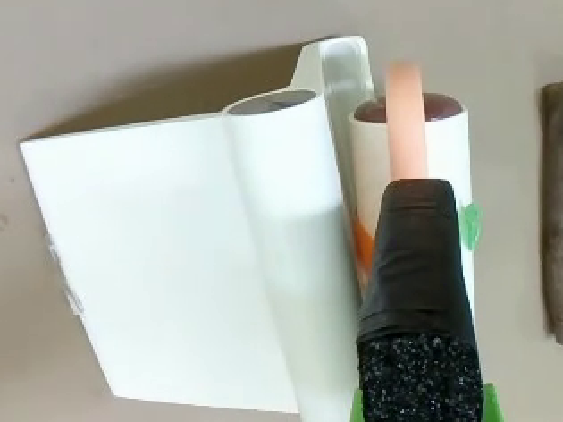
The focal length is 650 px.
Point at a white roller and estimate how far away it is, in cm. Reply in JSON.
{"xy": [277, 131], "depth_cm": 14.8}
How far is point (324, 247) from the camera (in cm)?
16.0
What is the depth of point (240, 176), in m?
0.16
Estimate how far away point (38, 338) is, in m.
0.21
